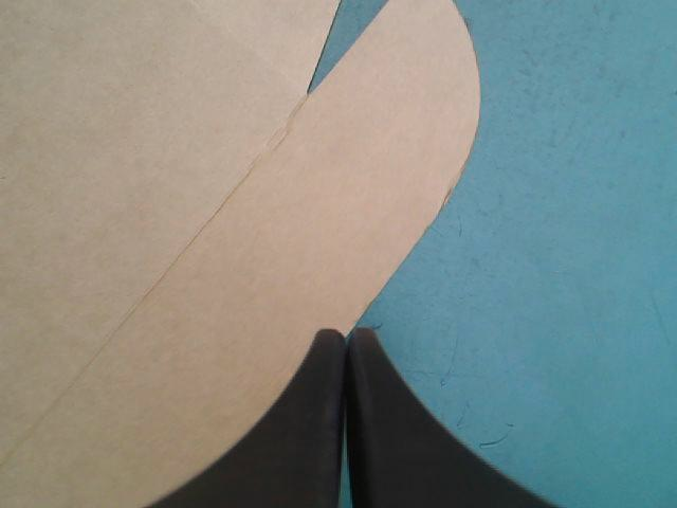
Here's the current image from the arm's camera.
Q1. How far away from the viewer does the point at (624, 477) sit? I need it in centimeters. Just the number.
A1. 28.4

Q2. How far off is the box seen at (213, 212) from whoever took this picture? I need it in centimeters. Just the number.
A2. 28.9

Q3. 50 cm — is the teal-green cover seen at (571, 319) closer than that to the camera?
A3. yes

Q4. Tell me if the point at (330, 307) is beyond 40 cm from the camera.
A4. no

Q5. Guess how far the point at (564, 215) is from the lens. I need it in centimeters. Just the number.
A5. 29.9

